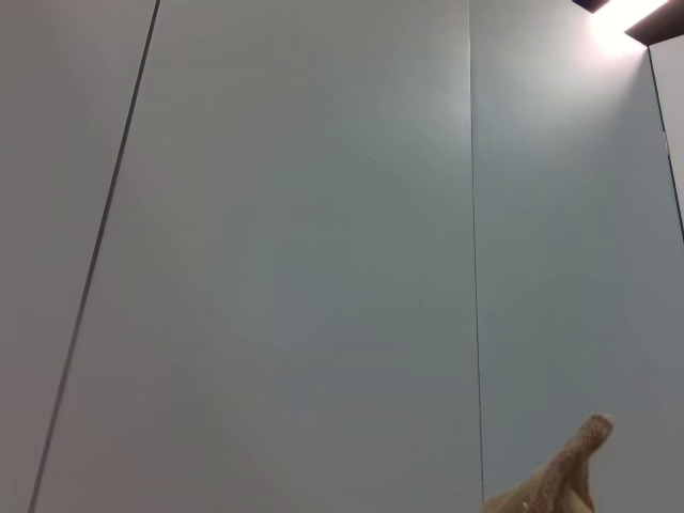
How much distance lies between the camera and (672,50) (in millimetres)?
1108

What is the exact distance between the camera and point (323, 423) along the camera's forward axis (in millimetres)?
536

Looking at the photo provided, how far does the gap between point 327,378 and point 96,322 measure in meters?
0.194

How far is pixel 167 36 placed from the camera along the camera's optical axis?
58.9cm

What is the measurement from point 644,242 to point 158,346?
0.702 m

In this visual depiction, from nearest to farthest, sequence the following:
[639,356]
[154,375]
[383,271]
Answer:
[154,375], [383,271], [639,356]

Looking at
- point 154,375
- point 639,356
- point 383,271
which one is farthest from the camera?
point 639,356

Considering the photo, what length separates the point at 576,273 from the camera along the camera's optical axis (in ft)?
2.614

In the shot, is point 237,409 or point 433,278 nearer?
point 237,409

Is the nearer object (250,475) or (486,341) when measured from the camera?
(250,475)

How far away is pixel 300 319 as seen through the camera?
1.842 ft

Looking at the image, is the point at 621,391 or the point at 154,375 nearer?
the point at 154,375

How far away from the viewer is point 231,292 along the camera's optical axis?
0.534 meters

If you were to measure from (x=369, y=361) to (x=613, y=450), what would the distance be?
318 millimetres

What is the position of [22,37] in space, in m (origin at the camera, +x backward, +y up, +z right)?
(-0.513, 0.173, -0.243)

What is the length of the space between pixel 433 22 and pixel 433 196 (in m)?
0.249

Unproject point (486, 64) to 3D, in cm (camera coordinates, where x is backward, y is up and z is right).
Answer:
(-85.0, 25.3, 19.7)

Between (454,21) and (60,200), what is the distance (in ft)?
1.861

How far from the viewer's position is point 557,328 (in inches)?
29.17

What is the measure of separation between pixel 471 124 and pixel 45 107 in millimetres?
484

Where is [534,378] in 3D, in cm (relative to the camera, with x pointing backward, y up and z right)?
(-69.0, -12.6, 21.1)

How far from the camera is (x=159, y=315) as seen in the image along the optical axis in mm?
494

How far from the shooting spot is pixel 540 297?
746 millimetres
